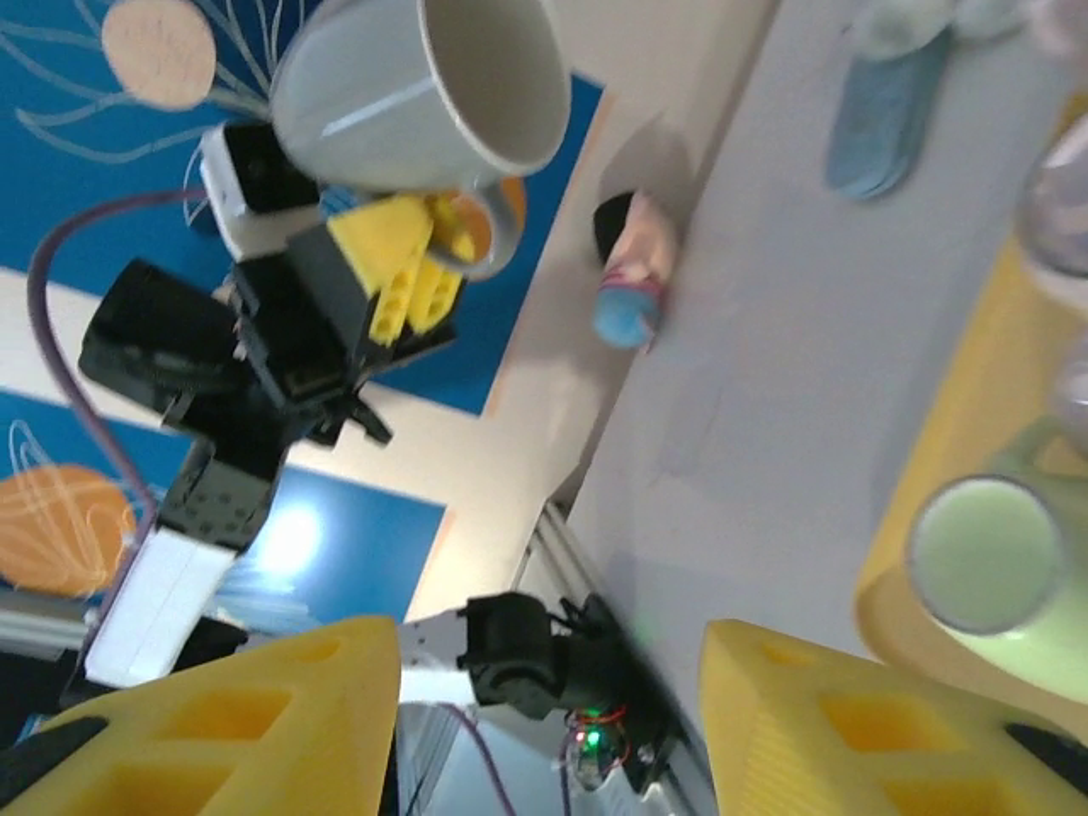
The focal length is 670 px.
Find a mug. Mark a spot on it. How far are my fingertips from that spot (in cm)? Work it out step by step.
Where the fingertips would meet: at (550, 647), depth ≈ 9.4 cm
Mug: at (398, 94), depth ≈ 21.2 cm
Forward = object depth - fingertip depth = 21.2 - 9.4 = 11.8 cm
Right of the fingertips ≈ -4.7 cm
Down from the fingertips ≈ -13.4 cm
Distance = √(forward² + right² + down²) = √(11.8² + (-4.7)² + (-13.4)²) = 18.5 cm
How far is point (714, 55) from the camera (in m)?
0.79
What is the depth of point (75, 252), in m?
0.68
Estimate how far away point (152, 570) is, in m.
0.42
